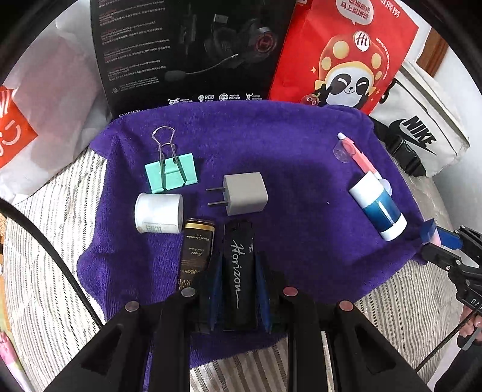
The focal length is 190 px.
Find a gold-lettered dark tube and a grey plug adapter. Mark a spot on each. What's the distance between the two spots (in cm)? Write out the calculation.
Gold-lettered dark tube: at (197, 246), depth: about 12.5 cm
Grey plug adapter: at (245, 194), depth: about 13.2 cm
Difference across the image: about 5.0 cm
Depth difference = 13.2 - 12.5 = 0.7 cm
Total distance = sqrt(difference across the image^2 + depth difference^2) = sqrt(5.0^2 + 0.7^2) = 5.0 cm
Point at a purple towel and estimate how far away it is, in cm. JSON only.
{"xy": [301, 157], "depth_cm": 19.2}
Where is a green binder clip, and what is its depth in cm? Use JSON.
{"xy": [172, 172], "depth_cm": 14.4}
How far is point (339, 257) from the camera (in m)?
0.148
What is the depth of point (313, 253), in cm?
14.6
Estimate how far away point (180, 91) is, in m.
0.176
